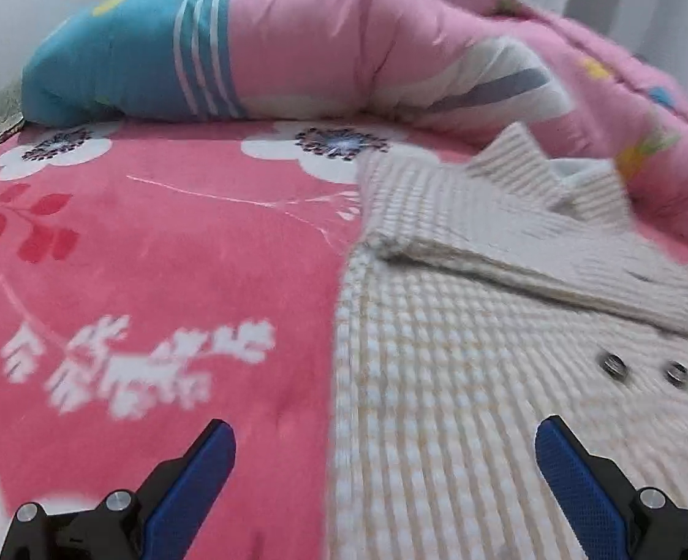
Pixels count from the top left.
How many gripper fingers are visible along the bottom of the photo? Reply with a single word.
Two

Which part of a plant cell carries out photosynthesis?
The chloroplast

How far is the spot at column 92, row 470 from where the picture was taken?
12.9 cm

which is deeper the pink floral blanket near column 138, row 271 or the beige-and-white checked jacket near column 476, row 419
the pink floral blanket

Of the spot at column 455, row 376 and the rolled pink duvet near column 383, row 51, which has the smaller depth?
the spot at column 455, row 376

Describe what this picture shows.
A gripper is held over a checked beige-and-white garment lying on pink floral bedding, with a puffy pink and blue quilt bunched up behind it.

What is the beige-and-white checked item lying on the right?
A folded piece of clothing

